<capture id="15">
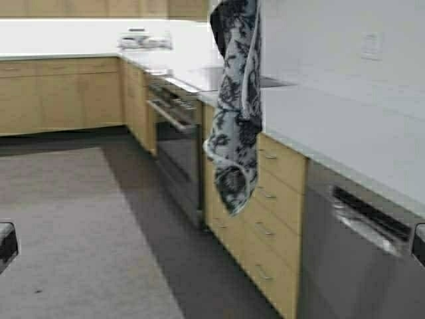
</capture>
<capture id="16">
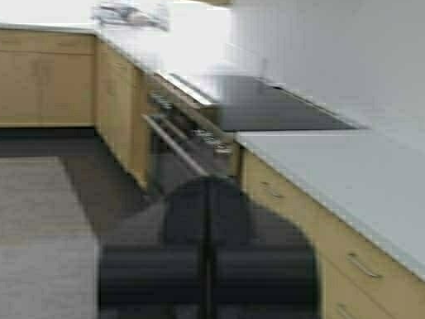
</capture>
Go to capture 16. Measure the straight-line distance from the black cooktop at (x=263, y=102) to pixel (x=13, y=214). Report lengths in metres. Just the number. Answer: 1.27
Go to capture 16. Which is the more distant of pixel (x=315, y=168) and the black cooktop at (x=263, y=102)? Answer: black cooktop at (x=263, y=102)
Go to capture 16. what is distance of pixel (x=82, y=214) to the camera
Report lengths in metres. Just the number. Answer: 2.61
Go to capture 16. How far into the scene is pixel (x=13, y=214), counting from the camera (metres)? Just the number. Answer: 2.53
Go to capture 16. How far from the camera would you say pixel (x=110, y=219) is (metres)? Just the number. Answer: 2.60
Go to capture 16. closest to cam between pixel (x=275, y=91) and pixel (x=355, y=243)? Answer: pixel (x=355, y=243)
